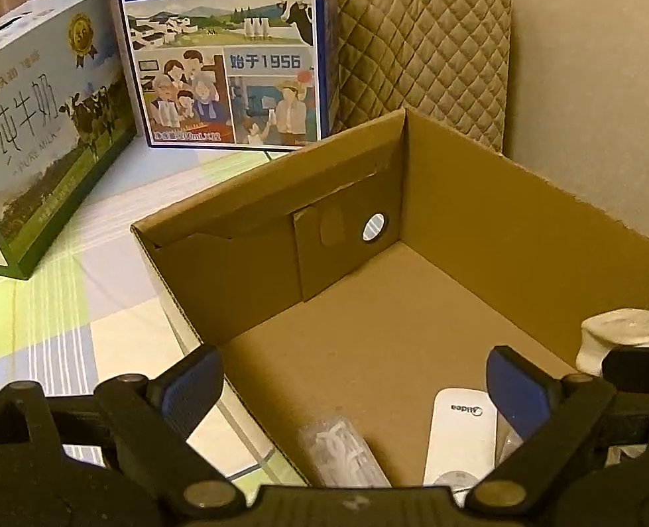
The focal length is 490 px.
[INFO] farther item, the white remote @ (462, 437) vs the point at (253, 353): The point at (253, 353)
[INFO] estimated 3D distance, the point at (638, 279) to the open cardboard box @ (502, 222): 10 centimeters
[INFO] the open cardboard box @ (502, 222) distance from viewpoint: 32 centimeters
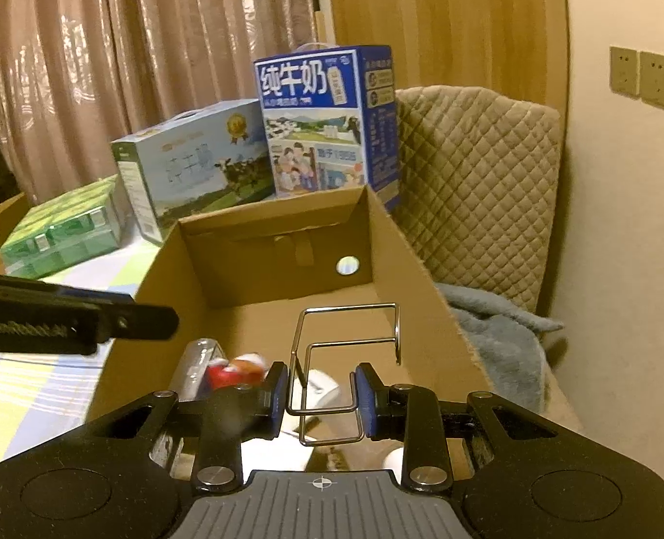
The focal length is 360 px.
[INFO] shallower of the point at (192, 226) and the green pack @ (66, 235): The point at (192, 226)
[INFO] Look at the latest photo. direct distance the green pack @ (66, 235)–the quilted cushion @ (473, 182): 79 centimeters
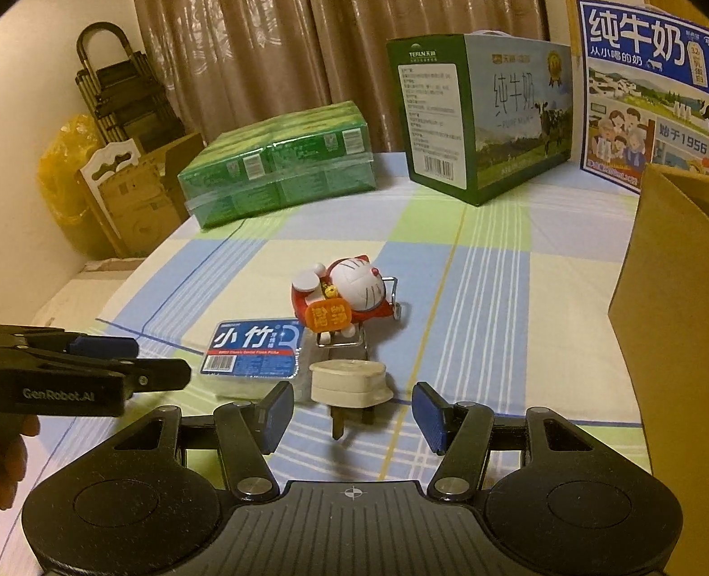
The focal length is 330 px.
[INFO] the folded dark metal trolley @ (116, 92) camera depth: 120 centimeters
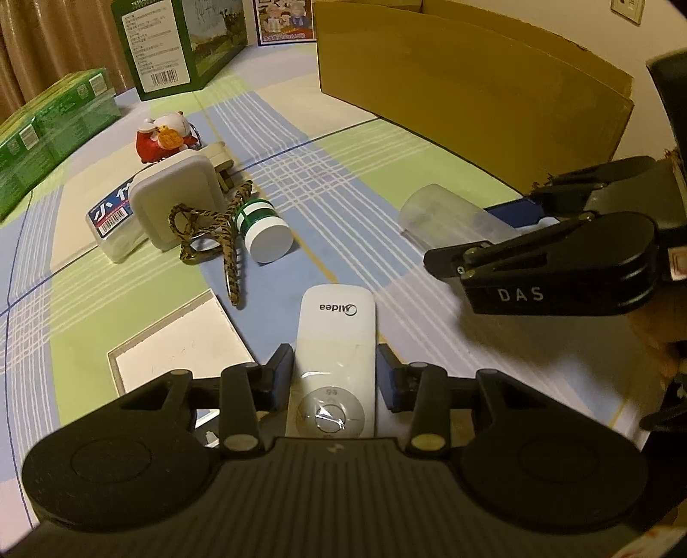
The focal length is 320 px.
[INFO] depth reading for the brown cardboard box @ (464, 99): 23 centimeters
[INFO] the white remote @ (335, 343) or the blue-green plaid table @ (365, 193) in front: The white remote
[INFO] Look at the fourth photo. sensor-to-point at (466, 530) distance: 4 centimeters
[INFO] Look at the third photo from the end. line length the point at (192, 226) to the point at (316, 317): 17 centimeters
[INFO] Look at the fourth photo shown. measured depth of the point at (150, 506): 4 centimeters
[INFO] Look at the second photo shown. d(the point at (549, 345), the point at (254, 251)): 82 centimeters
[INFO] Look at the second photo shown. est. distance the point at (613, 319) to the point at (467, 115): 50 centimeters
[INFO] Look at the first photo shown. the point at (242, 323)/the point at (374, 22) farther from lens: The point at (374, 22)
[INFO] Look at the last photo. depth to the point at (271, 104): 36 centimeters
